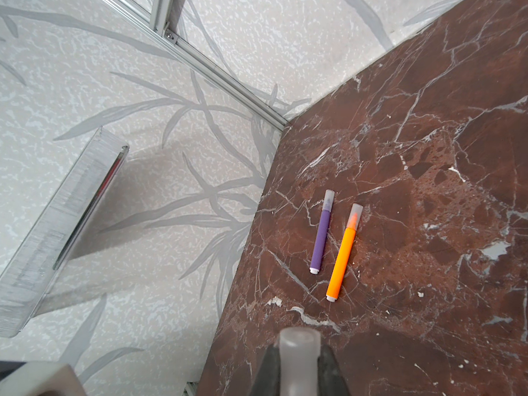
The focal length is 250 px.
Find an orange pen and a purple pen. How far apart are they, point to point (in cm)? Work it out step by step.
Orange pen: at (348, 238), depth: about 36.1 cm
Purple pen: at (323, 226), depth: about 41.9 cm
Gap across the image: about 3.3 cm
Depth gap = 41.9 - 36.1 = 5.8 cm
Total distance = sqrt(gap across the image^2 + depth gap^2) = sqrt(3.3^2 + 5.8^2) = 6.7 cm
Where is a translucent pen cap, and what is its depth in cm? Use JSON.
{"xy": [355, 213], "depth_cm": 37.0}
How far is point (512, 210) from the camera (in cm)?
22.7
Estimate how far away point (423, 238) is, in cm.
28.4
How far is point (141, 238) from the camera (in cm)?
59.3
